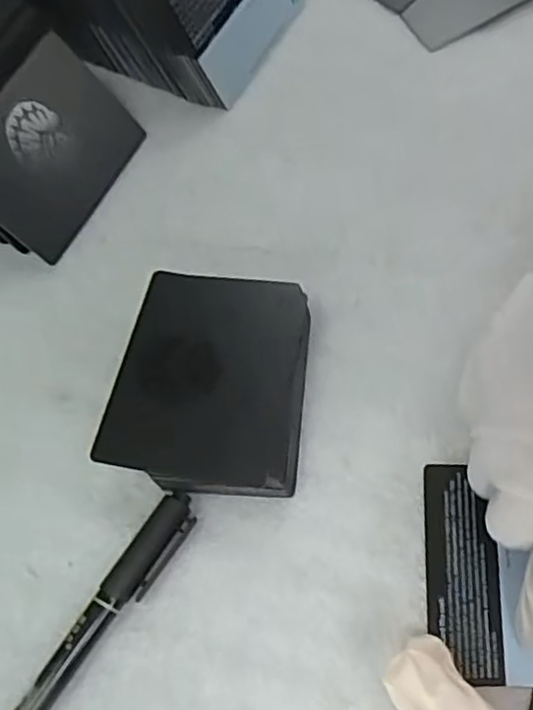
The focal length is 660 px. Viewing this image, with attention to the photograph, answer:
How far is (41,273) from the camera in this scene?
320mm

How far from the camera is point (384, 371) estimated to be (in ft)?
0.923

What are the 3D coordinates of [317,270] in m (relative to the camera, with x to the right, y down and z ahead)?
(0.024, -0.035, 0.310)

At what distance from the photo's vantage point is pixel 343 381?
0.282 meters

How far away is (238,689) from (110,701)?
45 millimetres

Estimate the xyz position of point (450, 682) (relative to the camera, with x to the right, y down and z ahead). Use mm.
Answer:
(55, 98, 177)

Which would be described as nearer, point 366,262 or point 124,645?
point 124,645

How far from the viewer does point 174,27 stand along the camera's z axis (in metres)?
0.339

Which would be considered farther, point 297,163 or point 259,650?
point 297,163

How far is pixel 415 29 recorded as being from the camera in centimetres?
38.3

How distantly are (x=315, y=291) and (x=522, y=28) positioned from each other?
192mm

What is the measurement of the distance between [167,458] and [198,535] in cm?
3.2

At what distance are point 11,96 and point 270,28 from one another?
136 millimetres

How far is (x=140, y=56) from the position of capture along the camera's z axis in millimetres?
357

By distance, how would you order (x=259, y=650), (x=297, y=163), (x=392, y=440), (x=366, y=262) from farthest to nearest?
1. (x=297, y=163)
2. (x=366, y=262)
3. (x=392, y=440)
4. (x=259, y=650)

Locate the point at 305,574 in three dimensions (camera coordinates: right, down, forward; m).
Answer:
(0.015, 0.085, 0.240)

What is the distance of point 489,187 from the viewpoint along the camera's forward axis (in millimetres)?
326

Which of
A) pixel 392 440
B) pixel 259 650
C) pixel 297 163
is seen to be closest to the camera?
pixel 259 650

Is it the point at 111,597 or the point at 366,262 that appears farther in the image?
the point at 366,262

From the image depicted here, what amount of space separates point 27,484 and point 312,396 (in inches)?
4.71

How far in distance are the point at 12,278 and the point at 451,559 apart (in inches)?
8.94

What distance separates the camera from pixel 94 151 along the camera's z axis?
13.37 inches

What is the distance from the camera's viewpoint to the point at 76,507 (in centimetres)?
26.2
